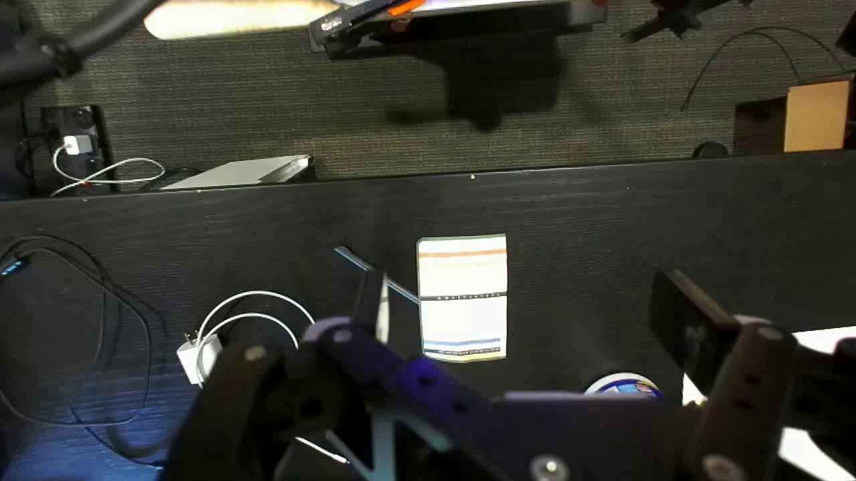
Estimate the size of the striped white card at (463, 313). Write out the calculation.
Physical size ≈ 15.5 cm
Opposite edges: (460, 236), (466, 362)
Apparent size = √((466 − 460)² + (362 − 236)²) = 126 px
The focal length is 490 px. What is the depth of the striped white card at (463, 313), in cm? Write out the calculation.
Distance = focal length × physical size ÷ apparent size = 490 × 15.5 ÷ 126 = 60.3 cm
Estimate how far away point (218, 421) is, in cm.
8.7
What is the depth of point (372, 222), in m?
0.544
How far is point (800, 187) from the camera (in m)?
0.550
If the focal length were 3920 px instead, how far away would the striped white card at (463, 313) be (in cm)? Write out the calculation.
Distance = focal length × physical size ÷ apparent size = 3920 × 15.5 ÷ 126 = 482.2 cm
